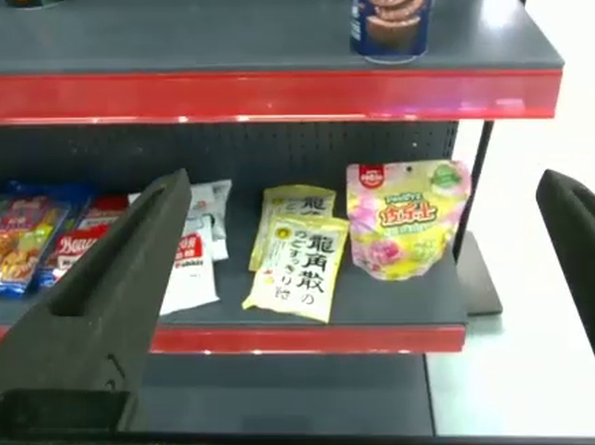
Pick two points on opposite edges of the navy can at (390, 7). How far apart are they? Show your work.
Physical size ~ 5.9 cm
Edge pixels: (352, 7), (431, 9)
Size in the image = sqrt((431 - 352)**2 + (9 - 7)**2) = 79 px
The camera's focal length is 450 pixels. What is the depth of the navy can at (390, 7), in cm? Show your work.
Distance = focal length * physical size / size in the image = 450 * 5.9 / 79 = 33.6 cm
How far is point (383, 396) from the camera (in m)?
0.985
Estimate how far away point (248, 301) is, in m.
0.683
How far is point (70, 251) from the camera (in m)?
0.717
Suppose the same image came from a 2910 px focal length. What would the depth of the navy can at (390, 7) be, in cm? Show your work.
Distance = focal length * physical size / size in the image = 2910 * 5.9 / 79 = 217.3 cm
